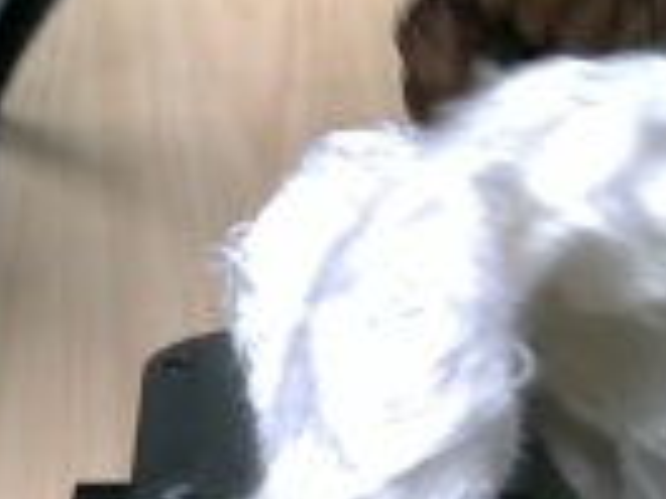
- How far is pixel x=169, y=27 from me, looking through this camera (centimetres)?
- Around 29.4 cm.
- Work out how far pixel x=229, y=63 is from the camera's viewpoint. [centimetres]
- Around 28.4 cm.
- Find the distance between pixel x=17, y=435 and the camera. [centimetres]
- Roughly 20.2 cm.
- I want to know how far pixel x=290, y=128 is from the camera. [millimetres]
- 267 mm or so.
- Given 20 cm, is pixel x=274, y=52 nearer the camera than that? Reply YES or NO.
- NO.
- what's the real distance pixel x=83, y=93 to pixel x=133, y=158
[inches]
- About 1.1 in, straight-line.
